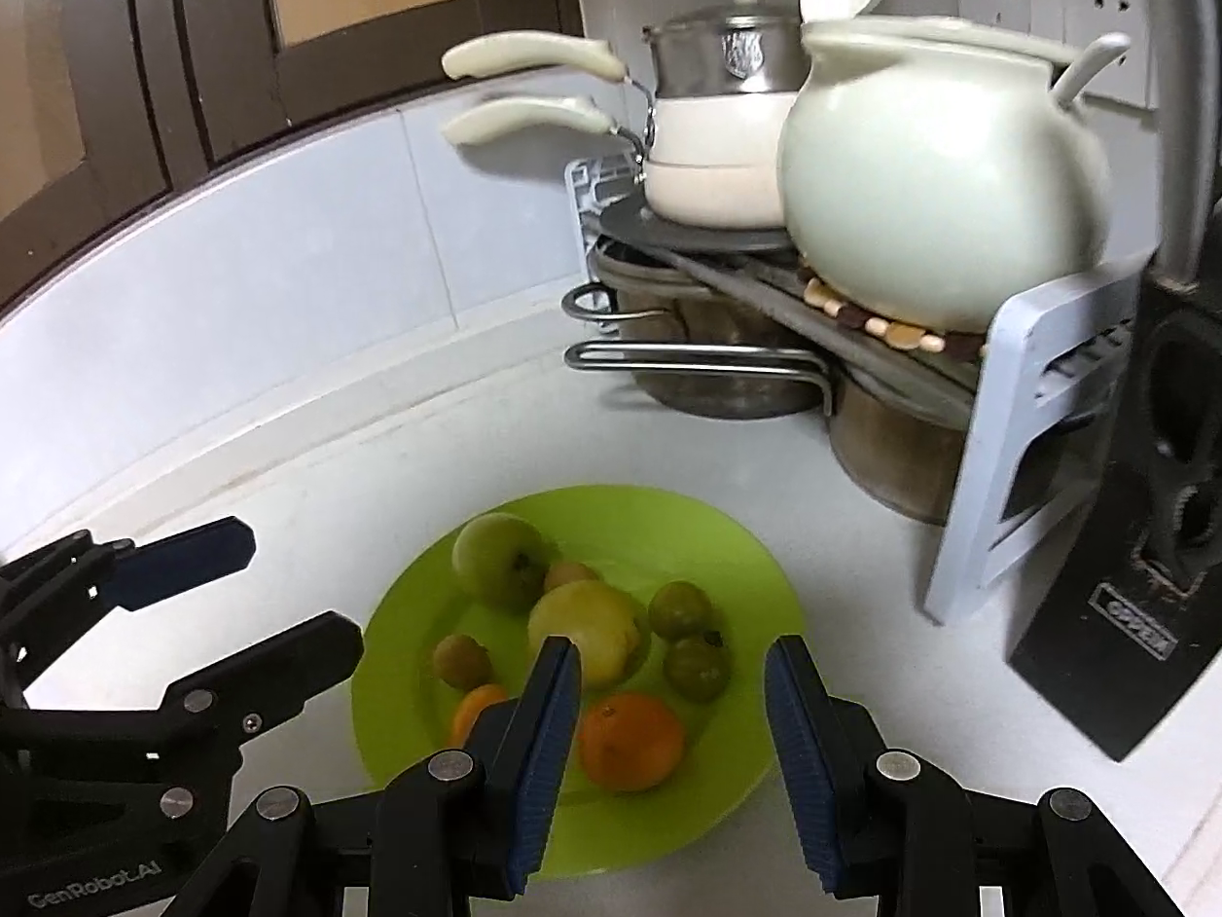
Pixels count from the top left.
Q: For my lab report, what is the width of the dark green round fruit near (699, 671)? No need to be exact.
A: 3cm.
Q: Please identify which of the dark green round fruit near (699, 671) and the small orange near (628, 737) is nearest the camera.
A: The small orange.
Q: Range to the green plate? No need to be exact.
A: 33cm.
